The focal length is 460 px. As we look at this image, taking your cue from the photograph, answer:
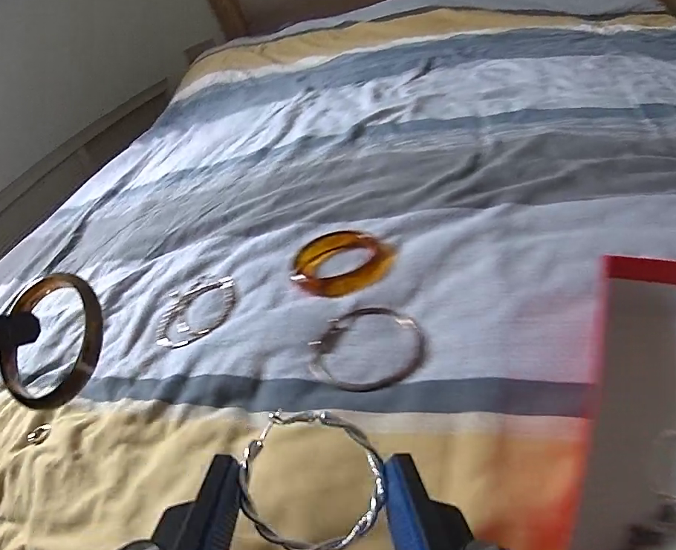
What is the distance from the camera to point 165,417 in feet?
0.937

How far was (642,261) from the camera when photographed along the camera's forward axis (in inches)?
8.50

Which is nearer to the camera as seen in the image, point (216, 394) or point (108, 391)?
point (216, 394)

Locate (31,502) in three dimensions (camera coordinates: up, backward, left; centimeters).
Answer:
(-15.9, -24.8, 22.6)

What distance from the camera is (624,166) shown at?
14.34 inches

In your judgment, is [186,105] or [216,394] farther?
[186,105]

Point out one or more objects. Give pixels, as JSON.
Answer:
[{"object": "twisted silver hoop earring", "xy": [313, 493]}]

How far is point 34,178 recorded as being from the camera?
1.410 metres

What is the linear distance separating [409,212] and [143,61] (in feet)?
6.824

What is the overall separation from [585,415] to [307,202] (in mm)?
344

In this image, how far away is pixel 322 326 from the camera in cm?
31.3

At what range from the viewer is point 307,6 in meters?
1.623

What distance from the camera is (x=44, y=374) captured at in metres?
0.378

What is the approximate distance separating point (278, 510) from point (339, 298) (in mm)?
164

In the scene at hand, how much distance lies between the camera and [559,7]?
3.640 feet

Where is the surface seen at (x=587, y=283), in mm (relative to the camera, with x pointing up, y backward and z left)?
(0, -268, -163)

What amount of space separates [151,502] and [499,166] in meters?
0.412

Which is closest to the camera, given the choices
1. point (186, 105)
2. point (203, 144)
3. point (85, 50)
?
point (203, 144)
